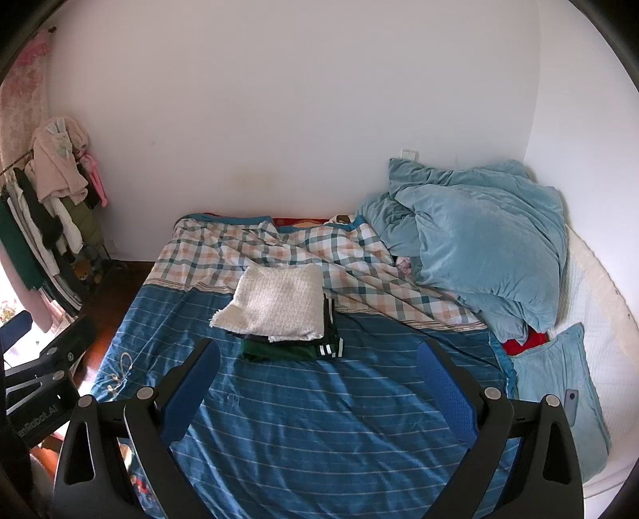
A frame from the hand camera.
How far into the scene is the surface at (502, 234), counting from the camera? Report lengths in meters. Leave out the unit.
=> 0.83
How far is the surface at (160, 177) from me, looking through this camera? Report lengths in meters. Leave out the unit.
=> 1.45
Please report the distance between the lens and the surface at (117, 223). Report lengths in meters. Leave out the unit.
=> 1.70
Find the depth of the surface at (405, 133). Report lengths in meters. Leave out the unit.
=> 1.24
